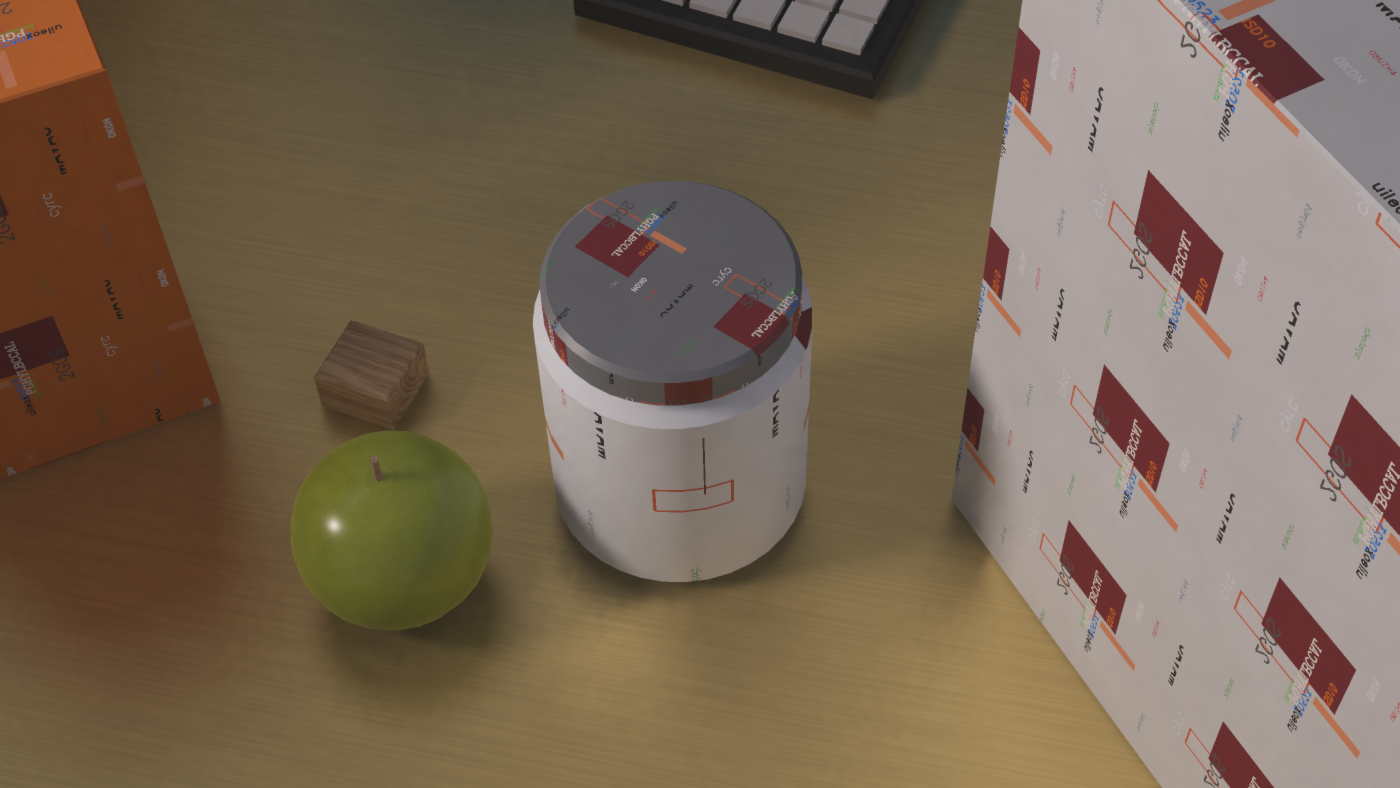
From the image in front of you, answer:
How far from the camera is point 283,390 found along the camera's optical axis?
2.409ft

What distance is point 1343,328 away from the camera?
44.8 cm

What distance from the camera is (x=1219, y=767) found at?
592mm

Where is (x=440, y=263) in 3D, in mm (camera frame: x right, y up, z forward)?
(-97, 49, 769)

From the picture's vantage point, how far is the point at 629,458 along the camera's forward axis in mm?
623

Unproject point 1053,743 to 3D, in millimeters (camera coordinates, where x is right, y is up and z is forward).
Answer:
(111, -110, 646)

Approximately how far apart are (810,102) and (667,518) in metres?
0.235

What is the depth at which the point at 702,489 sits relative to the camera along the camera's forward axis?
63.5cm

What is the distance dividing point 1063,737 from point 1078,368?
137mm

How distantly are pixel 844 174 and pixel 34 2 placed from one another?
311mm

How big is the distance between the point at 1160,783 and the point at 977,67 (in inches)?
12.44

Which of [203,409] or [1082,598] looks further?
[203,409]

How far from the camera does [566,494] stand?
0.671 meters

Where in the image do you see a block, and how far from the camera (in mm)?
(372, 374), 715 mm

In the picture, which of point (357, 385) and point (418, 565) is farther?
point (357, 385)

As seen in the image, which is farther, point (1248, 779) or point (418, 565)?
point (418, 565)

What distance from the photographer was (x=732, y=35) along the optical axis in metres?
0.819

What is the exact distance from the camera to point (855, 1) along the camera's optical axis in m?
0.824
